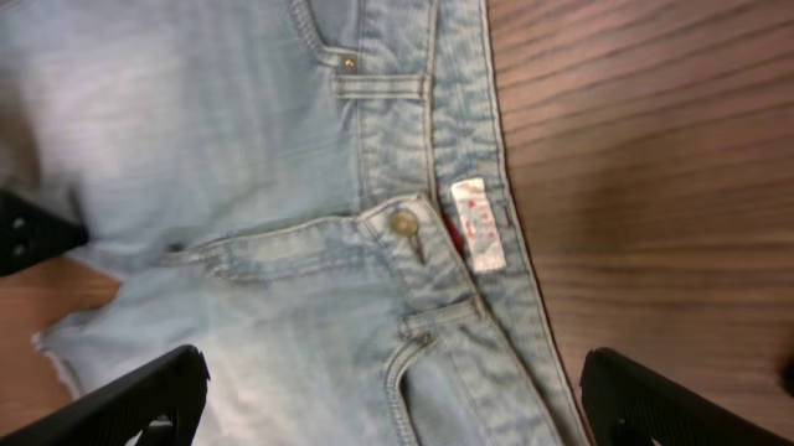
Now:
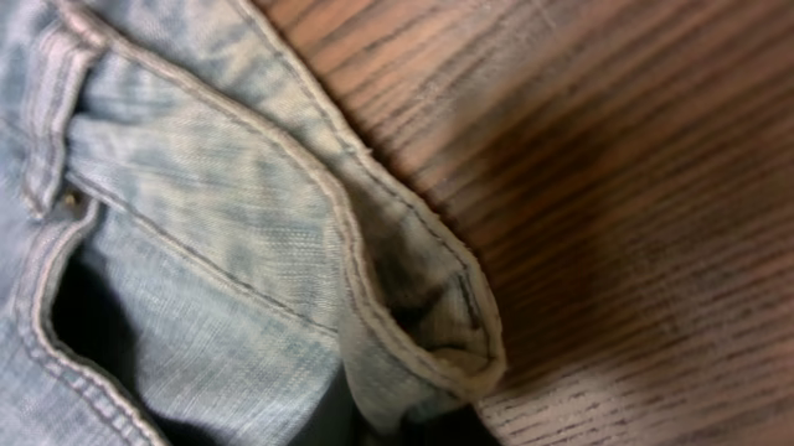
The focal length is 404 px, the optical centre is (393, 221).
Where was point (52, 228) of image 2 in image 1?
[414, 344]
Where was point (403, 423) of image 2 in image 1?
out of view
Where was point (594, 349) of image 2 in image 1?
out of view
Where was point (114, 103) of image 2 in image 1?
[474, 326]
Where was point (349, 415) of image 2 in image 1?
on the gripper
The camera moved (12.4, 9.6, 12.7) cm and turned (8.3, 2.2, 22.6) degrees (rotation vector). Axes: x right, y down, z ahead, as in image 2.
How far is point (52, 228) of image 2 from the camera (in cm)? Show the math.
Same point in image 1: (414, 344)
Lens distortion: small
Without the rotation = (414, 344) rotated by (-8.3, -2.2, -22.6) degrees = (459, 393)
Shift in x = 459 - 52 = 407 px
Pixels from centre = 459 - 393 = 66 px
Depth = (focal length × move right - pixels from centre × move ahead) / shift = (404 × 12.4 - 66 × 12.7) / 407 = (5009.6 - 838.2) / 407 = 4171.4 / 407 = 10.2 cm
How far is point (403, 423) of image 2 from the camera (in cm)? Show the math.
Same point in image 1: out of view, so can't triangulate
Depth by eye ≈ 6.8 cm
